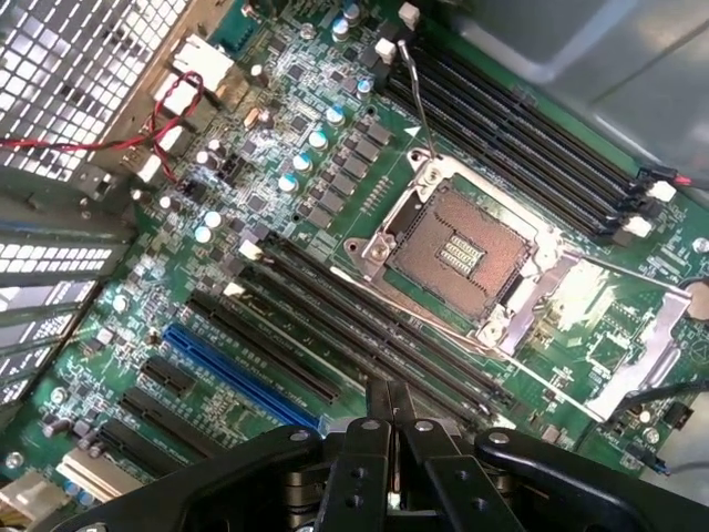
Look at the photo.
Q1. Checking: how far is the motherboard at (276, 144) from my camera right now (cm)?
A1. 22.4 cm

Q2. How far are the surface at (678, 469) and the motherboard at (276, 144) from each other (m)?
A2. 0.263 m

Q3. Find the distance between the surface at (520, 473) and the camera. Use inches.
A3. 3.8 in

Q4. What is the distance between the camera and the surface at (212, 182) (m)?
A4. 0.225 m

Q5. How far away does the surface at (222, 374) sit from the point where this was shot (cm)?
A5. 21.5 cm

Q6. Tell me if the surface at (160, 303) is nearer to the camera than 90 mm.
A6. no

